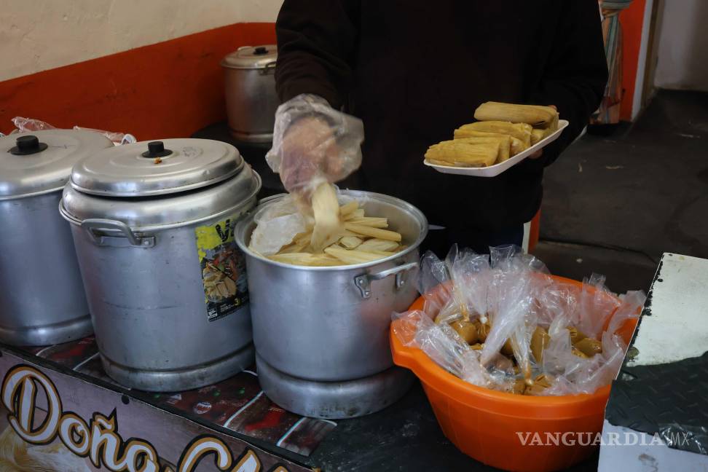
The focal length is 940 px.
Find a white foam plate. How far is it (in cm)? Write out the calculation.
Position in the image: (502, 164)
Opposite edges: (438, 170), (567, 124)
Span in the image = √((567 − 438)² + (170 − 124)²) = 137 px
Actual span ≈ 22.5 cm
Distance from the camera = focal length × actual span / span in the image = 940 × 22.5 / 137 = 154.4 cm
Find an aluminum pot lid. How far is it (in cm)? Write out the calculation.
Position in the image: (156, 167)
Opposite edges: (71, 179), (242, 159)
Span in the image = √((242 − 71)² + (179 − 159)²) = 172 px
Actual span ≈ 29.0 cm
Distance from the camera = focal length × actual span / span in the image = 940 × 29.0 / 172 = 158.5 cm
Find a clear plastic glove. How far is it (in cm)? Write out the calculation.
Position in the image: (314, 143)
Opposite edges: (280, 178), (345, 113)
Span in the image = √((345 − 280)² + (178 − 113)²) = 92 px
Actual span ≈ 15.5 cm
Distance from the camera = focal length × actual span / span in the image = 940 × 15.5 / 92 = 158.4 cm
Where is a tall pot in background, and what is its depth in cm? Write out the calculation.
Position in the image: (251, 92)
Opposite edges: (250, 46), (251, 142)
Span in the image = √((251 − 250)² + (142 − 46)²) = 96 px
Actual span ≈ 28.6 cm
Distance from the camera = focal length × actual span / span in the image = 940 × 28.6 / 96 = 280.0 cm
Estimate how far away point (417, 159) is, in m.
1.926
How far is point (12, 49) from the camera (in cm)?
221.6
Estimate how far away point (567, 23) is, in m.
1.867
